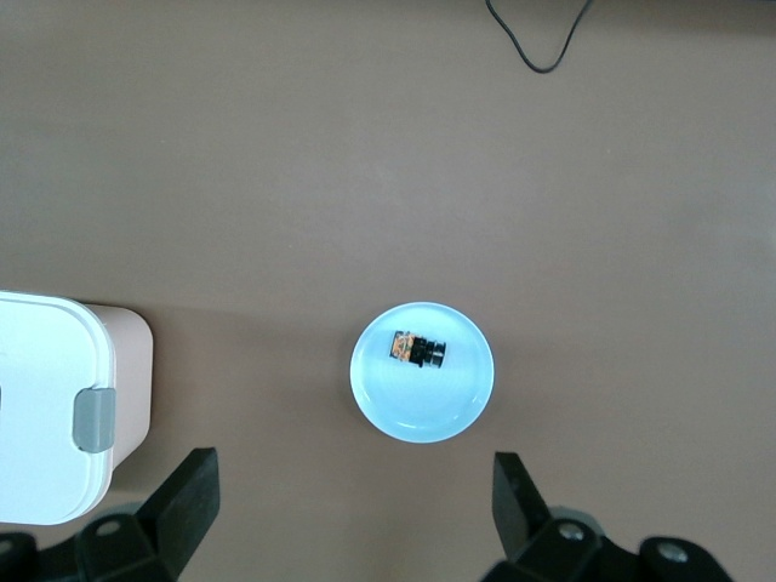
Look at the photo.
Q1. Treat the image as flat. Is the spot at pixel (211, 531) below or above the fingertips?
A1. In the image, the spot at pixel (211, 531) is below the fingertips.

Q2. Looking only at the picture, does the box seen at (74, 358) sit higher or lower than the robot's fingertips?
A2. In the picture, the box seen at (74, 358) appears higher than the robot's fingertips.

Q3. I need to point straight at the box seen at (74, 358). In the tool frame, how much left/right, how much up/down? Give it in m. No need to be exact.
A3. Move 0.31 metres left and 0.04 metres down.

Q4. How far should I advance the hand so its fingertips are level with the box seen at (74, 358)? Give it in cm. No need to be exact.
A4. 31 centimetres.

